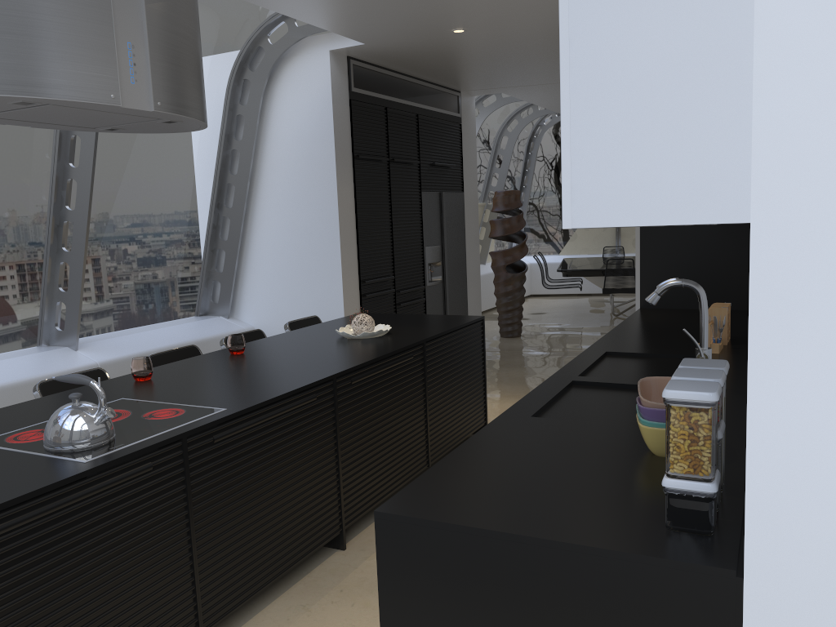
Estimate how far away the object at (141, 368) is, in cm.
337.4
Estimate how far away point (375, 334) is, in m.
4.359
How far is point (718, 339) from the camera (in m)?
3.450
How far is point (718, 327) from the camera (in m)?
3.657
